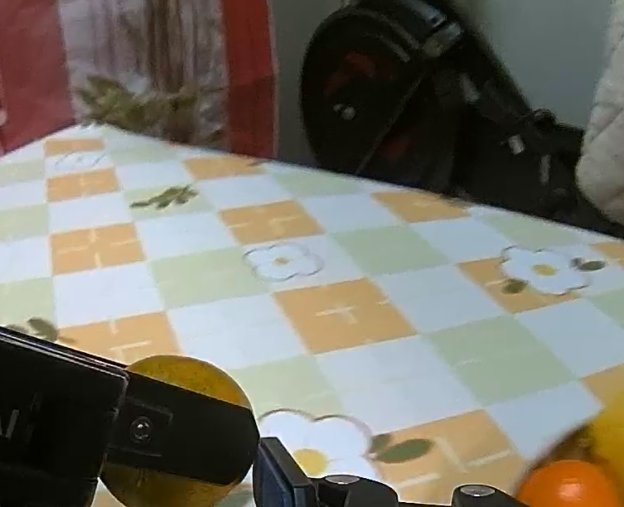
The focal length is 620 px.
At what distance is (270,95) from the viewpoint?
3.679 ft

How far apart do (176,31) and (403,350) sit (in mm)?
841

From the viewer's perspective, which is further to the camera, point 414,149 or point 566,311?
point 414,149

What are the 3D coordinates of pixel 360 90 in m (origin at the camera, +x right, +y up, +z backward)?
(0.110, 0.338, -1.267)

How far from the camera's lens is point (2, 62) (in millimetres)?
808

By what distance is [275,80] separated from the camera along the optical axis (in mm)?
1114

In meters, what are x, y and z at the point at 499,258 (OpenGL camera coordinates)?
(0.113, -0.001, -0.361)

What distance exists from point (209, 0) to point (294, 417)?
2.971 feet

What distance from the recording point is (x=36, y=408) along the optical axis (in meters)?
0.067

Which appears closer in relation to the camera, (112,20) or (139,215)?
(139,215)

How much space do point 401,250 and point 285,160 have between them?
1.205 meters

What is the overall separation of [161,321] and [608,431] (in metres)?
0.207

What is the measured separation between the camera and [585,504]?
0.508 ft

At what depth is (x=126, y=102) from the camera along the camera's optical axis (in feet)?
3.153

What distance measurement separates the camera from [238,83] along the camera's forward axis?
1.073 meters

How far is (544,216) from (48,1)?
2.793 ft

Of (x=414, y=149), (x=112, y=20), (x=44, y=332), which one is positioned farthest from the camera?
(x=414, y=149)

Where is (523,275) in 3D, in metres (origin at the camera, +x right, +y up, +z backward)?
(0.123, -0.010, -0.344)

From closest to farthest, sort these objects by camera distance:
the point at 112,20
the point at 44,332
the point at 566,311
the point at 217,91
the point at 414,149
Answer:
the point at 44,332 < the point at 566,311 < the point at 112,20 < the point at 217,91 < the point at 414,149

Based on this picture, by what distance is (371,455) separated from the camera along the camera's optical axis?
22.2 centimetres

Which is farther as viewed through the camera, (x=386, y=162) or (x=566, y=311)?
(x=386, y=162)

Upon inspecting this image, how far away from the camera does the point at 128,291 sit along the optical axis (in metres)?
0.314

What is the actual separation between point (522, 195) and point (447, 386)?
86.3 cm
